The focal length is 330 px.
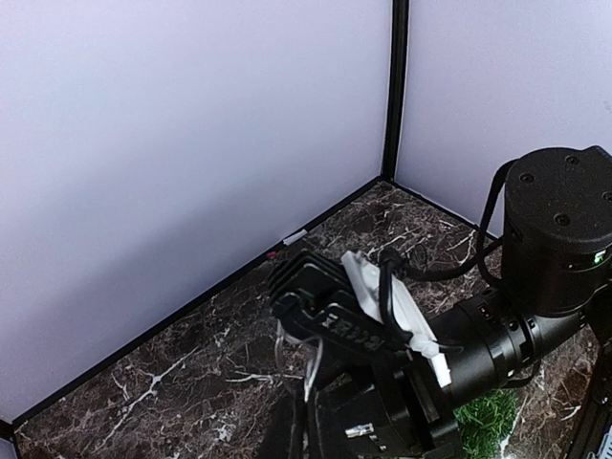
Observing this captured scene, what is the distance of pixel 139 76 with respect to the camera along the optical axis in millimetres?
384

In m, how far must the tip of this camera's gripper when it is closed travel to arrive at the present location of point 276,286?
0.046

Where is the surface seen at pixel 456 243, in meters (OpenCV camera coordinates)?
(0.371, 0.030, 0.706)

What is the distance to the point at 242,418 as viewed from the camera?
1.511ft

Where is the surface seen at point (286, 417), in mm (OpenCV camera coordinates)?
(-3, 48, 75)

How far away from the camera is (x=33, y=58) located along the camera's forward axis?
0.270 meters

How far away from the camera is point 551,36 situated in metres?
0.422

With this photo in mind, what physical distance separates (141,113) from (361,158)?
0.588 meters

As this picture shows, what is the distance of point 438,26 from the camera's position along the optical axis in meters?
0.602

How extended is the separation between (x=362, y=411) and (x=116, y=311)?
537mm

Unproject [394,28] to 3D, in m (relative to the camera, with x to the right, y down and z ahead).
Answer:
(0.234, -0.491, 0.669)

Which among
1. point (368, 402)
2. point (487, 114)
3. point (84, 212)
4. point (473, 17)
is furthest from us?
point (487, 114)

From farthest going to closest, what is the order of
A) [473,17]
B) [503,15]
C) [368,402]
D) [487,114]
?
[487,114] > [473,17] > [503,15] > [368,402]

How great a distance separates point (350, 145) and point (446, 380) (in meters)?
0.709

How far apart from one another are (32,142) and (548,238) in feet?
1.654

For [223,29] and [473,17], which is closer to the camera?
[223,29]

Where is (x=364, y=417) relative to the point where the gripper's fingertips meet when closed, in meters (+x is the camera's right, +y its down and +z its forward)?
(0.032, 0.041, 0.054)

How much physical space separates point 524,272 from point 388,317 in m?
0.067

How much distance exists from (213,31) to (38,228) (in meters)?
0.390

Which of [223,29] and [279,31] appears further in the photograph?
[279,31]

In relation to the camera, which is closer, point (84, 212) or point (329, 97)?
point (84, 212)

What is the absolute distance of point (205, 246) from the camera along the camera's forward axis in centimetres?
62.0

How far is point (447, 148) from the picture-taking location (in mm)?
771

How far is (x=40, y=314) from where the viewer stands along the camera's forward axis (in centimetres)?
41.9

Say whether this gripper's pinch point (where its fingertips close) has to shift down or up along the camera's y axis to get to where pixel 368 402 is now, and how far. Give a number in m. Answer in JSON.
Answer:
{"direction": "down", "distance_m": 0.033}

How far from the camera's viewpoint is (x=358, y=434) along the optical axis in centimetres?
14.8

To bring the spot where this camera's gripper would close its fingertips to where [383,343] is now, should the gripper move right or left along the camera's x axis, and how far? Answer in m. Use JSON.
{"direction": "right", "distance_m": 0.033}
